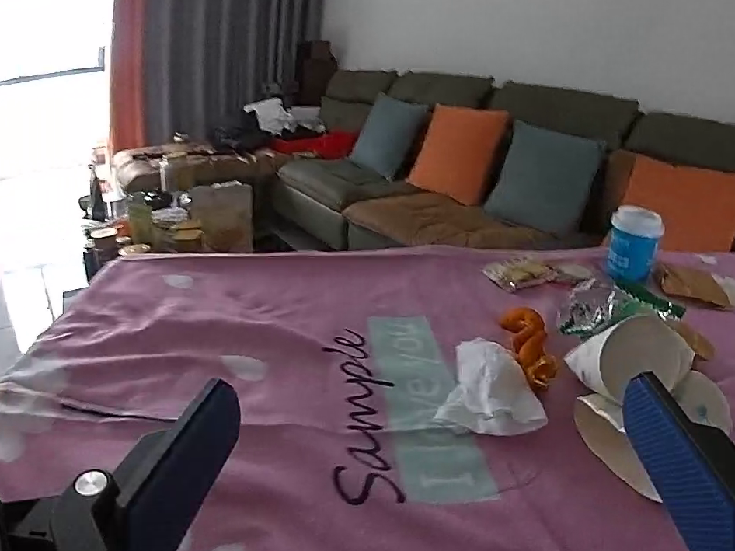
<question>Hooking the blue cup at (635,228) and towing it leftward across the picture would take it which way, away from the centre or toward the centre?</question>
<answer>Toward the centre</answer>
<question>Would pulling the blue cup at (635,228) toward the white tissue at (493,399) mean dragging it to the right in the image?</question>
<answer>No</answer>
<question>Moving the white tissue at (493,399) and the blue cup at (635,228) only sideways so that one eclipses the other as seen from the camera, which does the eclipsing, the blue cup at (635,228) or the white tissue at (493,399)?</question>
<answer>The white tissue</answer>
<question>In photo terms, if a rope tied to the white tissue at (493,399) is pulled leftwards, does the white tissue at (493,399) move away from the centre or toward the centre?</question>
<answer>Toward the centre</answer>
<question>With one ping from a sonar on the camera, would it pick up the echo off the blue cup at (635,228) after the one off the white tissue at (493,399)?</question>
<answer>Yes</answer>
